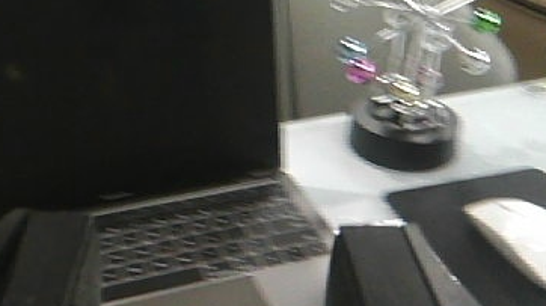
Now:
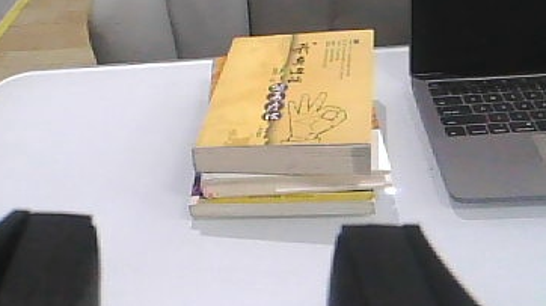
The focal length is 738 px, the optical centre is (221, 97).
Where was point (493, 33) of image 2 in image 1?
[31, 168]
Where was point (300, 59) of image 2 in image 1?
out of view
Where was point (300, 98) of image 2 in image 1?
out of view
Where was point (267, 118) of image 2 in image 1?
out of view
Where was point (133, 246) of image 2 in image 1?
out of view
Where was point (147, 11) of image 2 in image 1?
out of view
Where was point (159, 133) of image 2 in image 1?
out of view
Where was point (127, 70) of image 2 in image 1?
out of view
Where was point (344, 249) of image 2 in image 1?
on the gripper
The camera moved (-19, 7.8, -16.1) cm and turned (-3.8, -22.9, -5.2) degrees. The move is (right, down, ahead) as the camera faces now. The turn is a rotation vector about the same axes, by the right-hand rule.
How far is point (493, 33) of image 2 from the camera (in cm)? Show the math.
Same point in image 1: (31, 168)
Lens distortion: small
Corrected for the turn = (31, 168) rotated by (3.8, 22.9, 5.2) degrees = (327, 114)
Parallax in x = 327 − 493 = -166 px
Pixels from centre = 327 − 221 = 106 px
Depth = (focal length × move right − pixels from centre × move ahead) / parallax = (738 × (-19) − 106 × (-16.1)) / (-166) = (-14022 − (-1706.6)) / (-166) = -12315.4 / (-166) = 74.2 cm
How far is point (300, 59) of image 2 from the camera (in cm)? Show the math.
Same point in image 1: out of view, so can't triangulate
Estimated depth ≈ 71.8 cm
